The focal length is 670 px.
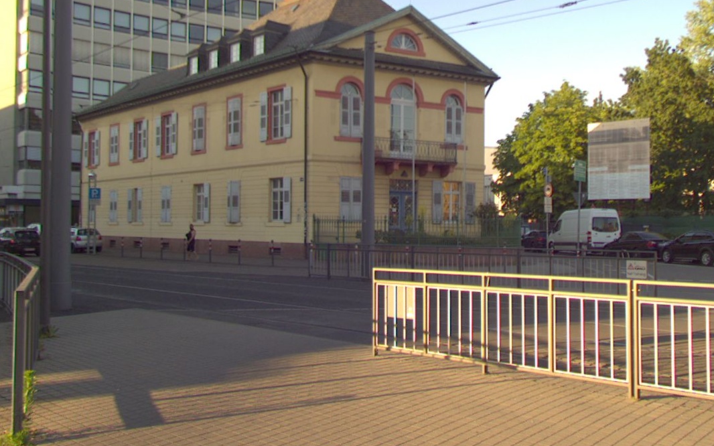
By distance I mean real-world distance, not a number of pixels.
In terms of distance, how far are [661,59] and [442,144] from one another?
34044 mm

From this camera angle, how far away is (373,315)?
1120 cm

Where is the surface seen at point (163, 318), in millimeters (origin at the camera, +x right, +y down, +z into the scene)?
(-2963, 1411, 10372)

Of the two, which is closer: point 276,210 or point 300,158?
point 300,158

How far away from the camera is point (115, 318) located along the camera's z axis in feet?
33.6

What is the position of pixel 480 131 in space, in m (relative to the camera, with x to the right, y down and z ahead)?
(6.21, -4.49, 33.34)

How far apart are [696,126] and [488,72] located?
29.8 meters

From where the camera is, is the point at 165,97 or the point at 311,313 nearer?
the point at 311,313

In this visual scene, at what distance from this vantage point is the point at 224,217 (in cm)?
3447

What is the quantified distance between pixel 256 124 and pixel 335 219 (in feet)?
21.4

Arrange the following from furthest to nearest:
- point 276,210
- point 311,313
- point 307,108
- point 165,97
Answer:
point 165,97
point 276,210
point 307,108
point 311,313

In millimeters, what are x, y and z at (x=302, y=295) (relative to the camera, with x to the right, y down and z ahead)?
(-1157, 1512, 14387)

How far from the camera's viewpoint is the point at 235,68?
33.2 m

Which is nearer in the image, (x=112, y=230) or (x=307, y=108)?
(x=307, y=108)

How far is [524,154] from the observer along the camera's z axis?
75.1 m

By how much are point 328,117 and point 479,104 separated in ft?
27.8

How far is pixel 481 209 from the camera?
29765mm

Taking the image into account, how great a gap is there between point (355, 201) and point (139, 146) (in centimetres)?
1837

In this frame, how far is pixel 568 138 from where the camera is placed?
72406 mm

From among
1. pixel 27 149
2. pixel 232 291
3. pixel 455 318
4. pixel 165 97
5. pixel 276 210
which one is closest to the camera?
pixel 455 318

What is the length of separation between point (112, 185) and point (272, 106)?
17.5 meters

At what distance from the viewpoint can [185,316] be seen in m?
10.7

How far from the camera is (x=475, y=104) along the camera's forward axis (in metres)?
33.2
